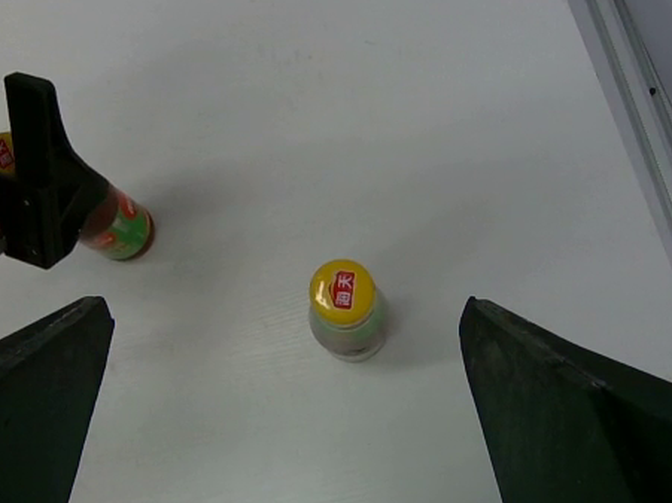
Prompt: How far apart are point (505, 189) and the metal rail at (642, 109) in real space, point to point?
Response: approximately 5.9 in

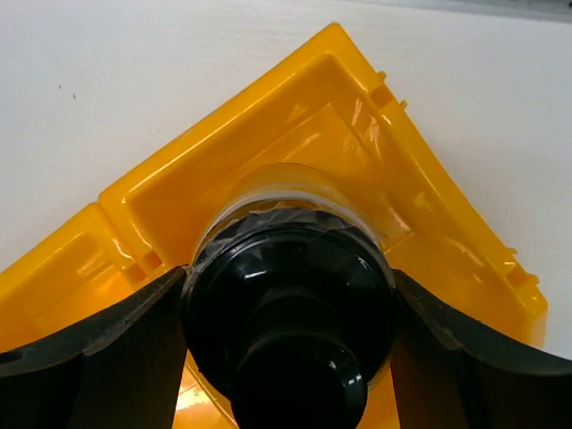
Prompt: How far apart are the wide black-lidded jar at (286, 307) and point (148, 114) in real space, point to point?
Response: approximately 7.5 in

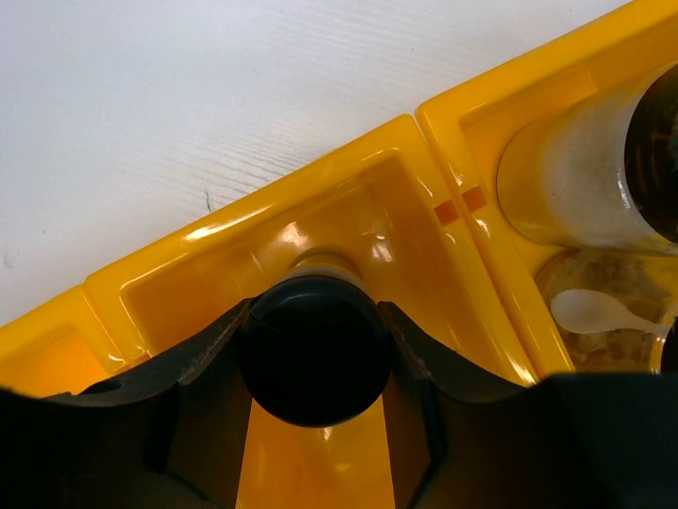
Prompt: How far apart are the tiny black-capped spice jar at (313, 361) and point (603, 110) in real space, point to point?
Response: approximately 4.7 in

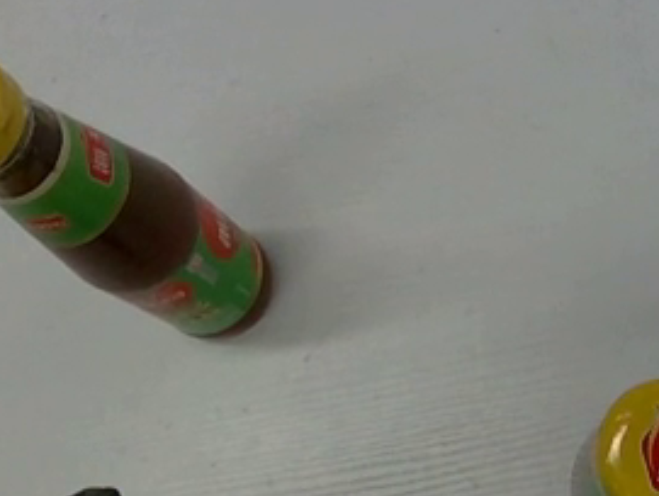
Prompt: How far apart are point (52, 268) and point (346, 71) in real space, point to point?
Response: approximately 6.6 in

